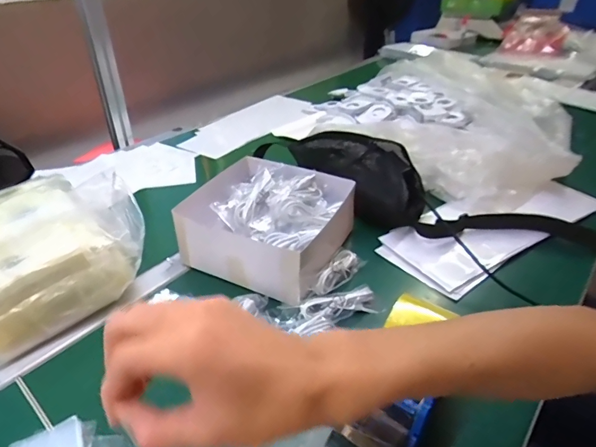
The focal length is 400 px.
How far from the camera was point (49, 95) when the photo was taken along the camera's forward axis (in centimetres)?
173.2

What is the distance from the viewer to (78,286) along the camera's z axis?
1.546ft

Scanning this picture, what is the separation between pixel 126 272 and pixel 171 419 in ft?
1.16

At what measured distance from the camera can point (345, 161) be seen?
0.79 m

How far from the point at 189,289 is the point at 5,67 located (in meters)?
1.65

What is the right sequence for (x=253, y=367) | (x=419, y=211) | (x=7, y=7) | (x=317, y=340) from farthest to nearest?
1. (x=7, y=7)
2. (x=419, y=211)
3. (x=317, y=340)
4. (x=253, y=367)

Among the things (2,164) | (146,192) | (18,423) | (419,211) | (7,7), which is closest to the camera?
(18,423)

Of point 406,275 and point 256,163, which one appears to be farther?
point 256,163

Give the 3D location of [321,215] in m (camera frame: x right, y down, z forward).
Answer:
(0.033, -0.012, 0.589)

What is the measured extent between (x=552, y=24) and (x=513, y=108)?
2.242 feet

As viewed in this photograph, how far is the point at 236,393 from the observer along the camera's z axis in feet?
0.66

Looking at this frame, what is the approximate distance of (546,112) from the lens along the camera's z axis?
3.277 ft

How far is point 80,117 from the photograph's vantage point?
5.954 feet

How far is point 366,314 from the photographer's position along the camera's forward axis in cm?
51.3

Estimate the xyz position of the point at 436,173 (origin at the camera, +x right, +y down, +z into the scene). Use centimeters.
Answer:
(25.5, -9.2, 76.7)

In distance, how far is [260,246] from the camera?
0.50 metres

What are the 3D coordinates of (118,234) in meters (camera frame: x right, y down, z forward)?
(-0.233, 0.015, 0.507)

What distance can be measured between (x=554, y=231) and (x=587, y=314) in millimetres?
375

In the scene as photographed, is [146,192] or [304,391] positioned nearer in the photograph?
[304,391]

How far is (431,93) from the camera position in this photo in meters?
1.00

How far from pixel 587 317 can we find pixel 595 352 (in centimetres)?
4.1

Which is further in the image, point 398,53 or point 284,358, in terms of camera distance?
point 398,53

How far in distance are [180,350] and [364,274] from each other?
416mm
